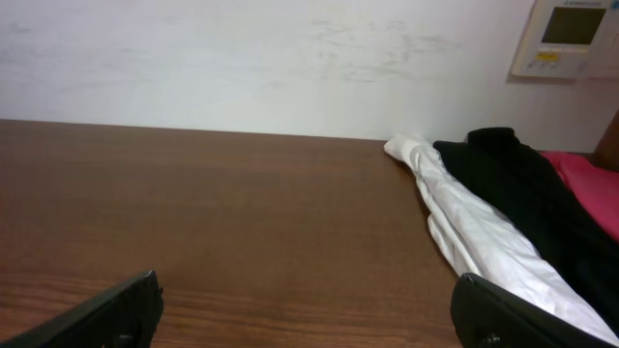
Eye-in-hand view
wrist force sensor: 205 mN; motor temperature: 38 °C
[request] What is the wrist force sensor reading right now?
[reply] 205 mN
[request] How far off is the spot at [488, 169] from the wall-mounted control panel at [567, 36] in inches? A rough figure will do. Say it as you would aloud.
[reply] Ten inches.
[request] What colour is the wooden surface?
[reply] The wooden surface is brown.
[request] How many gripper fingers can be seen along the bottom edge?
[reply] Two fingers.
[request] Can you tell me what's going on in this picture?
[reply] A brown wooden surface stands against a pale wall, with white, black and red cloths lying along its right side and a gripper's dark fingertips showing at the bottom.
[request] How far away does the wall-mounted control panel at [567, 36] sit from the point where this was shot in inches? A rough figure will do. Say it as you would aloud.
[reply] Twenty inches.
